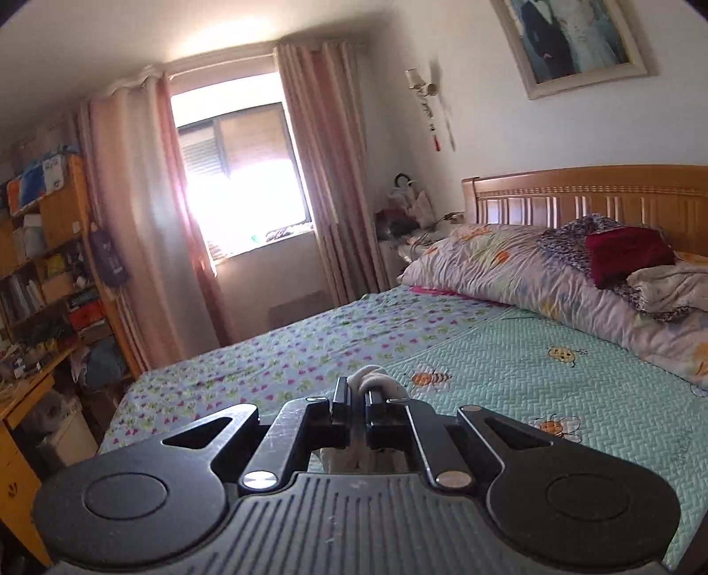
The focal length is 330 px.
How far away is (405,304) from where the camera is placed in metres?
1.586

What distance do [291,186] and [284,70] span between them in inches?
39.07

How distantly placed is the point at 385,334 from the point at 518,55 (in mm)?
1635

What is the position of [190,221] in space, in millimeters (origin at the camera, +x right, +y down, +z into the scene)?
(-1210, -608, 2124)

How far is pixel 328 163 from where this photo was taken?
241.2cm

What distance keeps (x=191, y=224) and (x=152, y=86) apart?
3.885 ft

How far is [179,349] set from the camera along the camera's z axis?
209.8cm

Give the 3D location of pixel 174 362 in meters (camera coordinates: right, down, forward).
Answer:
(-1.317, 0.403, 2.091)

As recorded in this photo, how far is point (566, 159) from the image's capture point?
1.303 meters

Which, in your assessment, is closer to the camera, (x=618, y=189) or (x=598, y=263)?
(x=598, y=263)

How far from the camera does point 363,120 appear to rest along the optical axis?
8.093ft

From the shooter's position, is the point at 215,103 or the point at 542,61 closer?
the point at 542,61

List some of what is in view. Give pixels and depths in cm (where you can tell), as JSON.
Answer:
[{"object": "desk", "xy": [27, 398]}, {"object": "rolled floral duvet", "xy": [531, 274], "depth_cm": 108.0}, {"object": "window", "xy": [244, 186]}, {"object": "wooden headboard", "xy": [575, 195], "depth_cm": 123.9}, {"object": "red garment", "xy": [629, 252], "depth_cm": 75.1}]

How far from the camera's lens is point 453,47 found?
5.280 ft

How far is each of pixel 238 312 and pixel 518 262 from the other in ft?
6.426

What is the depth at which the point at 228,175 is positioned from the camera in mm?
2344

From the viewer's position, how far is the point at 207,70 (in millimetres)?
1920

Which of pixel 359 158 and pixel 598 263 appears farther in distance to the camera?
pixel 359 158
